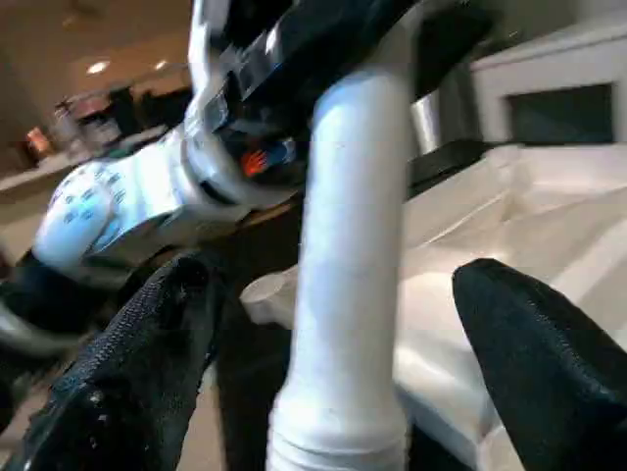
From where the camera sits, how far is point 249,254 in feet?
2.133

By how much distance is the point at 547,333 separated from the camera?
0.063 meters

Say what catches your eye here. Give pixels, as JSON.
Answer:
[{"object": "leg", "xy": [348, 295]}]

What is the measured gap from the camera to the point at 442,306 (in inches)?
12.98

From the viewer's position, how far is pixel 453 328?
11.78 inches

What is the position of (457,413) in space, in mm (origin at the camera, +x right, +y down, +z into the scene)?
(84, 103, 224)

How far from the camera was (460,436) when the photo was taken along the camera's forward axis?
0.214m

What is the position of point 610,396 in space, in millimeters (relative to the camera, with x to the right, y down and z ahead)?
(41, 22, 53)

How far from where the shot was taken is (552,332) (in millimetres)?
63

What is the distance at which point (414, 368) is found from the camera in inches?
10.48

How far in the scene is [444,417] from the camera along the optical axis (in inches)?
8.88
